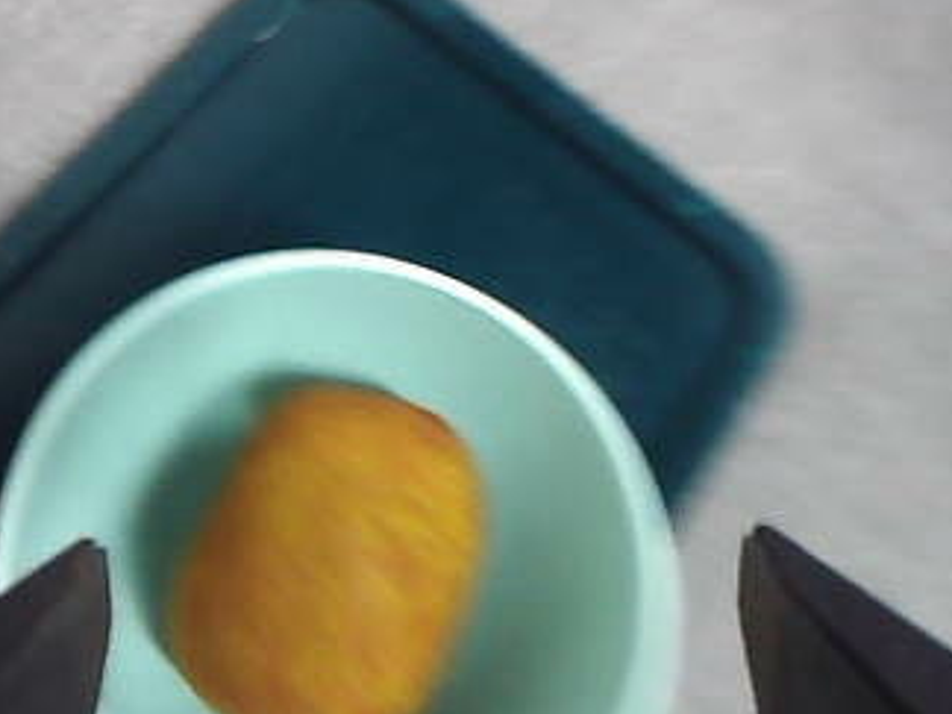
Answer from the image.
Tell me how far into the scene the orange-yellow oval fruit sits, measured from the camera. (Unit: m) Just the number. 0.254
how much do we translate the arm in the plane normal to the approach direction to target the bowl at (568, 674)
(Unit: m) 0.026 to the right, 0.101 down
To line the hand up with the orange-yellow oval fruit, how far left or right, and how far up or down? (Unit: m) 0.021 to the left, 0.076 down
